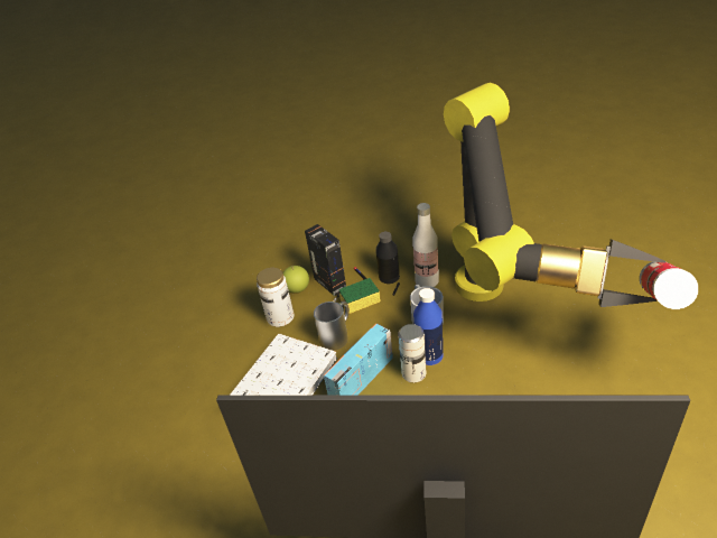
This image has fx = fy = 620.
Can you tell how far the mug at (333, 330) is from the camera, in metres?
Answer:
1.41 m.
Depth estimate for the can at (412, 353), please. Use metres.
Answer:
1.29 m.
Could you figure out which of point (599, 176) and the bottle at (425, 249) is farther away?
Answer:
Point (599, 176).
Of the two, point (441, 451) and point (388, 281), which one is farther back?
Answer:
Point (388, 281).
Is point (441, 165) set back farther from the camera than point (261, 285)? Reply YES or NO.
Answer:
YES.
